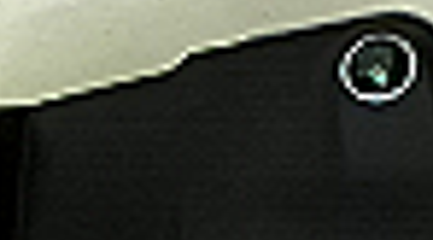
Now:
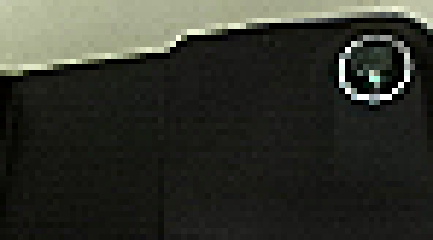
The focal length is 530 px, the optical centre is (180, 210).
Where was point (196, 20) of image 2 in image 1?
[202, 37]
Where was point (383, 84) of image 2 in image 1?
[388, 83]
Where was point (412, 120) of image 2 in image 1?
[421, 115]
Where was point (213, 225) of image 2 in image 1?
[228, 237]
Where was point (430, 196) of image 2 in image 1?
out of view
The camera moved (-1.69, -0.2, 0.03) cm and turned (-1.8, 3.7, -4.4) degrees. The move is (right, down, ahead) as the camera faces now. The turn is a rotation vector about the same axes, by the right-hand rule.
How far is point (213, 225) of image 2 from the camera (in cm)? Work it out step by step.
Same point in image 1: (228, 237)
Lens distortion: small
Corrected for the turn = (228, 237) rotated by (1.8, -3.7, 4.4) degrees = (192, 223)
Disparity in x = 192 - 213 = -21 px
Pixels from centre = 192 - 180 = 12 px
Depth = (focal length * move right - pixels from centre * move ahead) / disparity = (530 * (-1.69) - 12 * 0.03) / (-21) = (-895.7 - 0.36) / (-21) = -896.06 / (-21) = 42.7 cm
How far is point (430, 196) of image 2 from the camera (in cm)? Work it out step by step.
Same point in image 1: out of view, so can't triangulate
Depth by eye: about 39.5 cm
